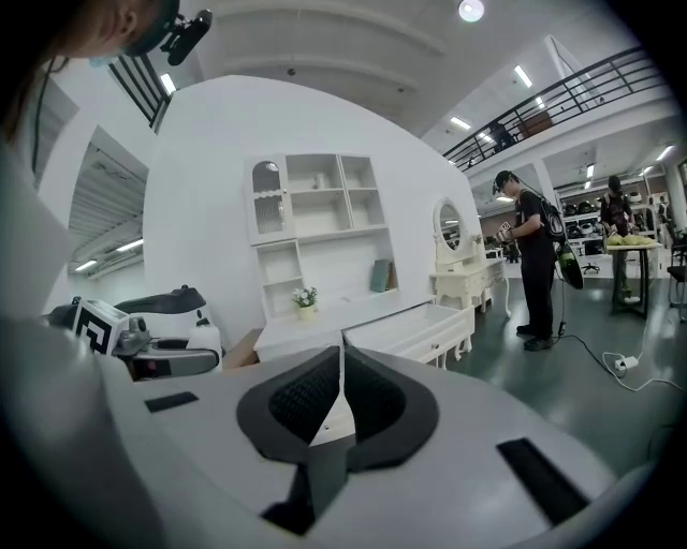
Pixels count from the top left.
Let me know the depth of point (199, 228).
Approximately 100 centimetres.

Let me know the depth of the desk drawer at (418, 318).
Approximately 90 centimetres.

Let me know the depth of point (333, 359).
Approximately 10 centimetres.

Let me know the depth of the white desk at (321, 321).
Approximately 86 centimetres.

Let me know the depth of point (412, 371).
Approximately 7 centimetres.

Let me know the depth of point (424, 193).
Approximately 164 centimetres.

